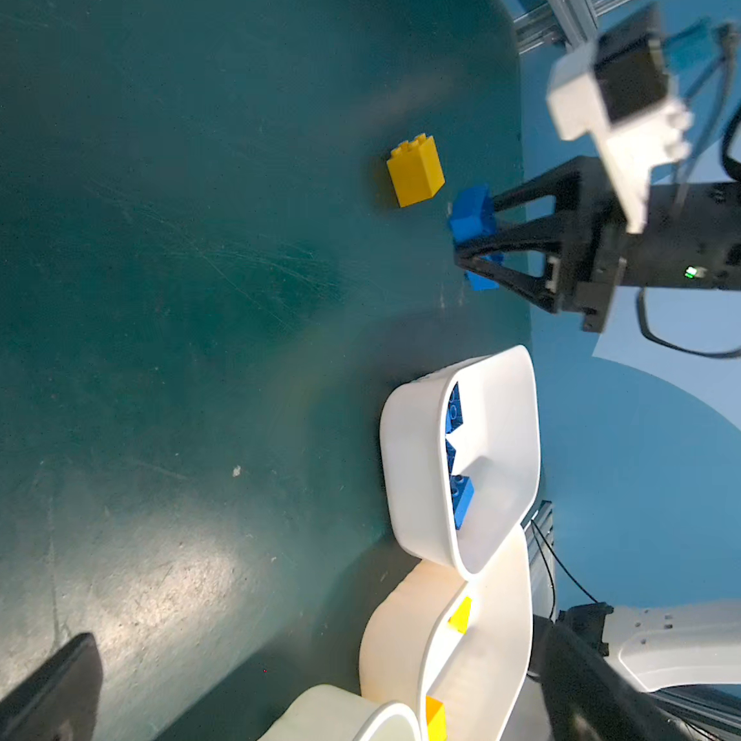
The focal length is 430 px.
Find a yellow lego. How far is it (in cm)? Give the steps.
Pixel: (417, 173)
Endpoints: (390, 177), (439, 162)
Span in the image = √((439 - 390)² + (177 - 162)²) = 51 px
True span ≈ 4.2 cm
Depth = focal length × true span / span in the image = 430 × 4.2 / 51 = 35.4 cm
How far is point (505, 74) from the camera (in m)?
0.595
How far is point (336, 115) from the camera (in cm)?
31.8
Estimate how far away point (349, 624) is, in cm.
33.4
